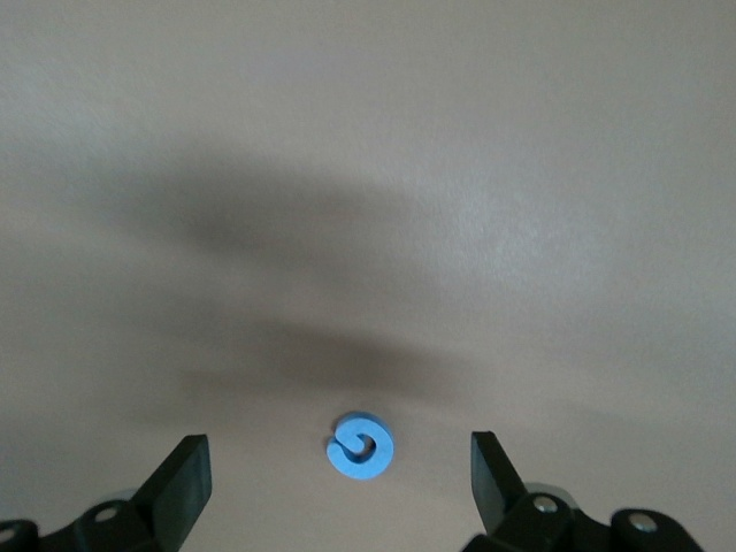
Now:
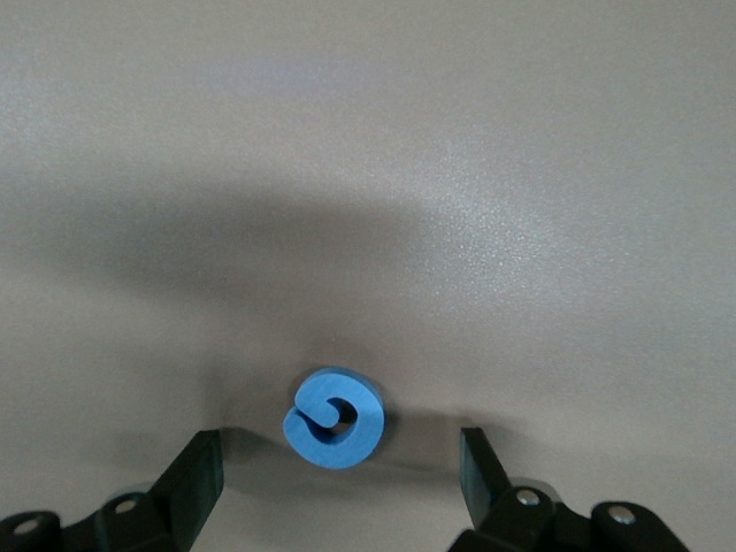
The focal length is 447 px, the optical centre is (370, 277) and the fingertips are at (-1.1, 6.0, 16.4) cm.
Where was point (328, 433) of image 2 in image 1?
[357, 456]
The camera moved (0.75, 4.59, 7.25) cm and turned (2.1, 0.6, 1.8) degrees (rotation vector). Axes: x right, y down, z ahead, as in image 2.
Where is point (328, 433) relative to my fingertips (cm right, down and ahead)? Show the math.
In image 1: (357, 456)
Lens distortion: small
With the camera's turn undone = (357, 456) rotated by (-2.1, -0.6, -1.8) degrees = (358, 476)
Disparity in y = 476 - 433 = 43 px
Pixels from centre = 476 - 277 = 199 px
Depth = (focal length * move down - pixels from centre * move ahead) / disparity = (447 * 4.59 - 199 * 7.25) / 43 = (2051.73 - 1442.75) / 43 = 608.98 / 43 = 14.2 cm
Right of the camera = (x - centre x) * depth / focal length = (328 - 370) * 14.2 / 447 = -1.3 cm
Down from the camera = (y - centre y) * depth / focal length = (433 - 277) * 14.2 / 447 = 5.0 cm
Offset = (right, down, depth) - fingertips = (-1.3, 5.0, 14.2) - (-1.1, 6.0, 16.4) = (-0.2, -1.0, -2.2) cm
Between the fingers? maybe
